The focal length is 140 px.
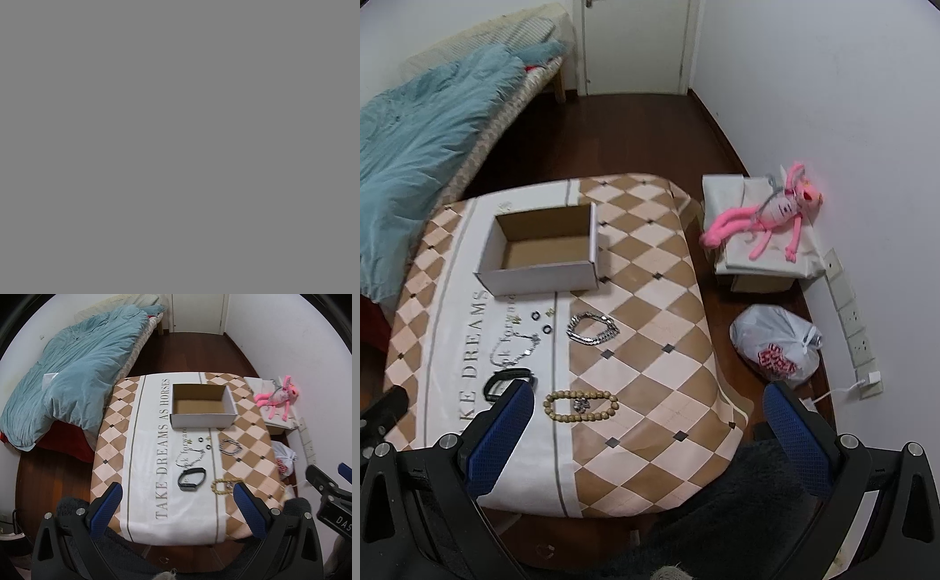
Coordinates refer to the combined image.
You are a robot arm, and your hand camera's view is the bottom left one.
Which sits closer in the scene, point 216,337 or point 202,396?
point 202,396

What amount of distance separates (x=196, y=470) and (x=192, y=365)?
1261mm

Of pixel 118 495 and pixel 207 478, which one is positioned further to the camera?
pixel 207 478

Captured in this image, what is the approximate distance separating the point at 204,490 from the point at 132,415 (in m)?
0.316

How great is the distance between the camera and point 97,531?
0.064m

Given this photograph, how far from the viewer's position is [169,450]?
369mm

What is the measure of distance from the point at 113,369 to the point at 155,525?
0.581 meters

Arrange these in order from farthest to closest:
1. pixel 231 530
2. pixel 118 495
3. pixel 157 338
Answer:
pixel 157 338 > pixel 231 530 > pixel 118 495

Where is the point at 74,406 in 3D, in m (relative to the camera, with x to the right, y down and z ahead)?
(-0.323, -0.119, 0.326)

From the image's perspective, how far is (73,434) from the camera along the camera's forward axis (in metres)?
0.426

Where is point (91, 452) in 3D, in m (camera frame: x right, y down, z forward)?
(-0.379, 0.038, 0.508)

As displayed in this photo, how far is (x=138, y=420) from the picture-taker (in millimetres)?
412

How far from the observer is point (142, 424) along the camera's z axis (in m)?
0.407

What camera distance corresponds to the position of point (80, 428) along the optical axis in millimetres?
392

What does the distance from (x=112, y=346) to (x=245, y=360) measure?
1.482 metres

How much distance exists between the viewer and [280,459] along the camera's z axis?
2.016ft

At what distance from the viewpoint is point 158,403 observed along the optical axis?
44.0cm
